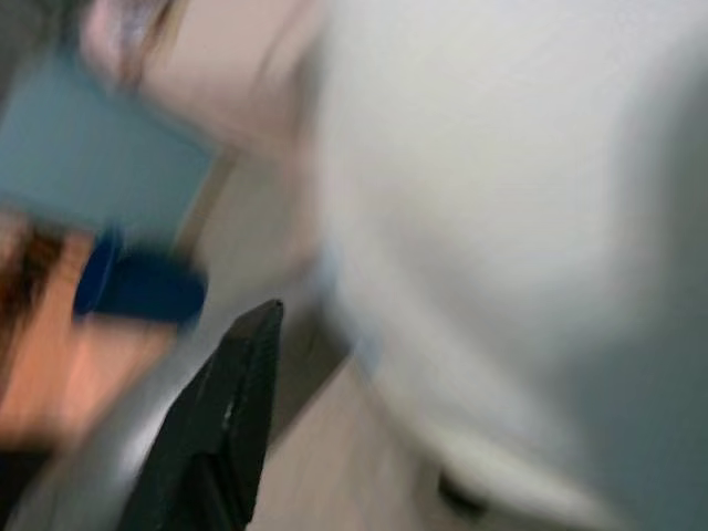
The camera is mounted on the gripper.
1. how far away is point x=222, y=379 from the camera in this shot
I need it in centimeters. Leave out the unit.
8.3
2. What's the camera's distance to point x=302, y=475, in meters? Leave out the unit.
0.826
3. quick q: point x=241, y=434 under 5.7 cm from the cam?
No.
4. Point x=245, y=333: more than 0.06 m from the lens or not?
Yes.
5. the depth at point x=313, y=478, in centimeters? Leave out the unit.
81.6
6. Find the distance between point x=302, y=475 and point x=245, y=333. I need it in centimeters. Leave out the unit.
82.8
